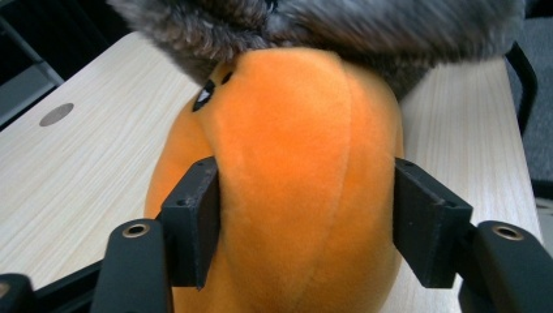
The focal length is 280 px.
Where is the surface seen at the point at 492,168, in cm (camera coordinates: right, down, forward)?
(13.2, 0.7, 17.2)

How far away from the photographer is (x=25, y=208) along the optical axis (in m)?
0.270

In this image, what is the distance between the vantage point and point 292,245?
0.075m

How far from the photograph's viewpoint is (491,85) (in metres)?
0.218

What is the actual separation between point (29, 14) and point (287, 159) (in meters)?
2.061

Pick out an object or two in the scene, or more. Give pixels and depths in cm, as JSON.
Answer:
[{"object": "toy", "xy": [307, 162], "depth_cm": 7.6}]

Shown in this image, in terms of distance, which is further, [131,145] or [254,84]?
[131,145]

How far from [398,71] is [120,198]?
0.235 metres

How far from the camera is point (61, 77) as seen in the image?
167.2 cm

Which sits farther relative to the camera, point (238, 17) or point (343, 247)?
point (238, 17)

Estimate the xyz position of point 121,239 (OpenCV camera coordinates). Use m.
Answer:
(-0.033, 0.018, 0.061)

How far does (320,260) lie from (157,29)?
94 millimetres

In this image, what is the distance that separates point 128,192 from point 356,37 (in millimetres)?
225

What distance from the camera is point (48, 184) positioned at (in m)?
0.285

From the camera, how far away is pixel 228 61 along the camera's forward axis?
0.316 ft

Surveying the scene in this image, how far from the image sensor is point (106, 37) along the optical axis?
4.599 feet

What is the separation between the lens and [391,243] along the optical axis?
0.087 meters
